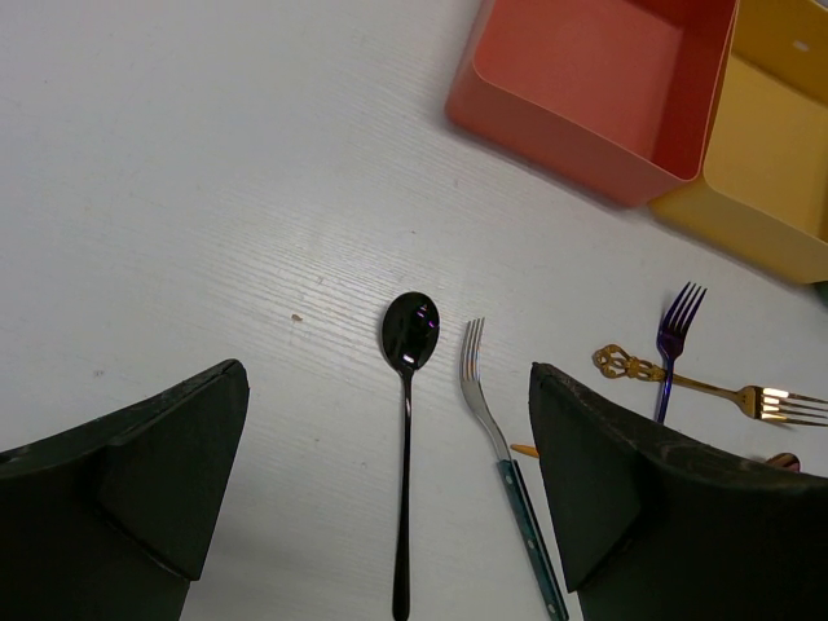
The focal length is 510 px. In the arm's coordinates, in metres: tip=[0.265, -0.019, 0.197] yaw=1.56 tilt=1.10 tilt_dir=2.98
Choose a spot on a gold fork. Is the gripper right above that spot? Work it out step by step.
Gold fork: pixel (778, 406)
Spot straight below the gripper: (313, 395)
Offset right in the image ≈ 0.379 m
Offset up in the image ≈ -0.006 m
Image right, in the arm's axes = (cos(yaw), sin(yaw)) = (cos(1.56), sin(1.56)) = (0.011, 1.000)
Image up, in the arm's axes = (-sin(yaw), cos(yaw)) = (-1.000, 0.011)
Move = offset right × image right + offset up × image up = 0.379 × (0.011, 1.000) + (-0.006) × (-1.000, 0.011) = (0.010, 0.379) m
Target = tip + move = (0.265, -0.019) + (0.010, 0.379) = (0.275, 0.360) m
Distance to move = √(0.010² + 0.379²) = 0.379 m
Lined up (within 0.02 m)? 0.379 ≥ 0.02, so no
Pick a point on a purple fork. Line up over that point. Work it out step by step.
Purple fork: pixel (677, 322)
Spot straight below the gripper: (313, 395)
Offset right in the image ≈ 0.284 m
Offset up in the image ≈ 0.060 m
Image right, in the arm's axes = (cos(yaw), sin(yaw)) = (cos(1.56), sin(1.56)) = (0.011, 1.000)
Image up, in the arm's axes = (-sin(yaw), cos(yaw)) = (-1.000, 0.011)
Move = offset right × image right + offset up × image up = 0.284 × (0.011, 1.000) + 0.060 × (-1.000, 0.011) = (-0.057, 0.285) m
Target = tip + move = (0.265, -0.019) + (-0.057, 0.285) = (0.208, 0.266) m
Distance to move = √((-0.057)² + 0.285²) = 0.291 m
Already lined up (within 0.02 m)? 0.291 ≥ 0.02, so no
